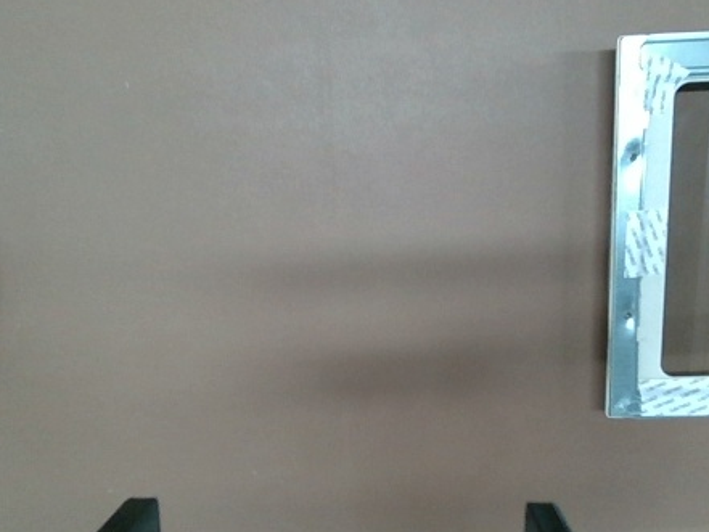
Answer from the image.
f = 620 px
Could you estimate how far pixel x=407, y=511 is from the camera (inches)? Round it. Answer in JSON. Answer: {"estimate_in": 21}
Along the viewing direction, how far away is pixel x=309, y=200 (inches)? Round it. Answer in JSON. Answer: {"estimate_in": 20}
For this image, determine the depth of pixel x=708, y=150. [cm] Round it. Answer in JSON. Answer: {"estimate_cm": 47}
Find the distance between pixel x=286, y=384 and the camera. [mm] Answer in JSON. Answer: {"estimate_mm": 531}
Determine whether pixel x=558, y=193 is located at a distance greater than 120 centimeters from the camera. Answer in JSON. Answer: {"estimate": false}
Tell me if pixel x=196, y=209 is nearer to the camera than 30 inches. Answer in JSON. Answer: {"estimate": true}
